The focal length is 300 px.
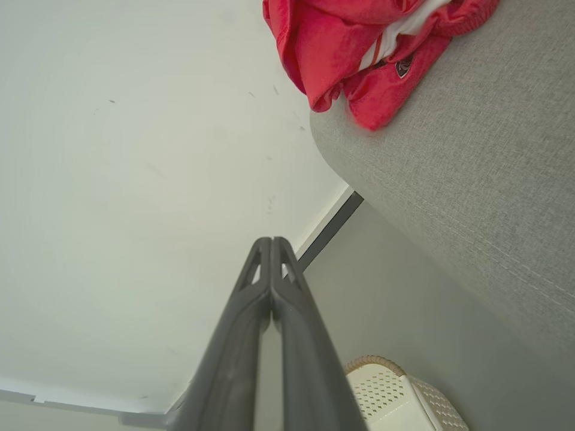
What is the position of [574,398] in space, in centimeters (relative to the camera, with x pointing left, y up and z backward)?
(-34.7, -22.0, -31.8)

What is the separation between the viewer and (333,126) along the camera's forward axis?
0.380 metres

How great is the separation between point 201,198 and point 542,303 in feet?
2.026

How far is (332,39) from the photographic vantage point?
0.754ft

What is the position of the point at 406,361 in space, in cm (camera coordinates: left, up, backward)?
(-21.5, -26.3, -50.6)

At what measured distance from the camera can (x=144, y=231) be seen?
0.674m

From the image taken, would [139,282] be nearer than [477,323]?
No

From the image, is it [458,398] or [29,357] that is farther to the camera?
[29,357]

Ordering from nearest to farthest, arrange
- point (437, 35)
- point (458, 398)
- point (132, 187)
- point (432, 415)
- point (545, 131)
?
point (545, 131), point (437, 35), point (432, 415), point (458, 398), point (132, 187)

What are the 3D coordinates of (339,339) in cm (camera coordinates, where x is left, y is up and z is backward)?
(-11.8, -28.1, -64.2)

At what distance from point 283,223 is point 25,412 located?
0.930 meters

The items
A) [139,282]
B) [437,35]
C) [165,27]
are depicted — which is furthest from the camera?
[139,282]

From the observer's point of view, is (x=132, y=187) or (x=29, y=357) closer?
(x=132, y=187)

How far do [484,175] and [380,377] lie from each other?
364mm

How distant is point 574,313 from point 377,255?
52.3cm

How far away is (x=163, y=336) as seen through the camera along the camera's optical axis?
84.2cm

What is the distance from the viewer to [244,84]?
574 mm

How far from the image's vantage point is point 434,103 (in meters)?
0.232

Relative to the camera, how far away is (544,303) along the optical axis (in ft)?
0.505

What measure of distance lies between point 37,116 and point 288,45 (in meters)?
0.531

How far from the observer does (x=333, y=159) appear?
0.422 meters

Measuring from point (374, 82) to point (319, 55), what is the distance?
0.051 m

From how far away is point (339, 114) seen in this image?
0.367 metres
